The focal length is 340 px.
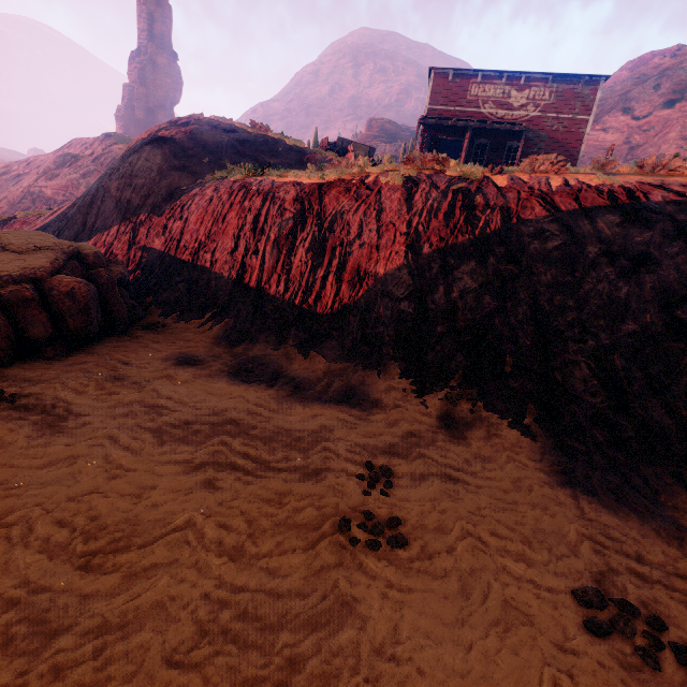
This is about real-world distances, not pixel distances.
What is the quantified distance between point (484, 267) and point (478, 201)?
2.14 metres

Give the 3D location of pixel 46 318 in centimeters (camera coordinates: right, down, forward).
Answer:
(-540, -46, 625)

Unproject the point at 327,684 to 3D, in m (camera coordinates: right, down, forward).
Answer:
(-0.10, 2.19, 2.20)

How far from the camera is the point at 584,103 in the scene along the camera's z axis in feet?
68.2

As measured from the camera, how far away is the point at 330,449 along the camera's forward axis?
4801 millimetres

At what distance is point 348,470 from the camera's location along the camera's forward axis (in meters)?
4.38

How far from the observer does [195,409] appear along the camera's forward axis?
209 inches

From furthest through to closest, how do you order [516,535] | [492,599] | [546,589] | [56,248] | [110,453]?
[56,248], [110,453], [516,535], [546,589], [492,599]

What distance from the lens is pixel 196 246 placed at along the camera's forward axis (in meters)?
10.9

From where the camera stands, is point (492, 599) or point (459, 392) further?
point (459, 392)

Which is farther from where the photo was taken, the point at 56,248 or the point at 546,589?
the point at 56,248

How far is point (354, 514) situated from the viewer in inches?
144

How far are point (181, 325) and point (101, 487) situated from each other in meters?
6.07

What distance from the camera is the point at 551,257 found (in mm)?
7559

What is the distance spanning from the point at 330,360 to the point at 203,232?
6.69m

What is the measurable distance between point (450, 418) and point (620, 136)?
181ft

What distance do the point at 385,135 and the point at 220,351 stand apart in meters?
66.4

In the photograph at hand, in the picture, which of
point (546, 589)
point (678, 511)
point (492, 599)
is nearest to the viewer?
point (492, 599)

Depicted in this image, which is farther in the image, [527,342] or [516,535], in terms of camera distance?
[527,342]

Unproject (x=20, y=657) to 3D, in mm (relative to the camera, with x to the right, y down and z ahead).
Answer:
(-1979, 1926, 2107)

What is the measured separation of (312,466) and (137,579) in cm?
208

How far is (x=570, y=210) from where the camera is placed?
8055 millimetres

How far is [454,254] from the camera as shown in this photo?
8180 millimetres
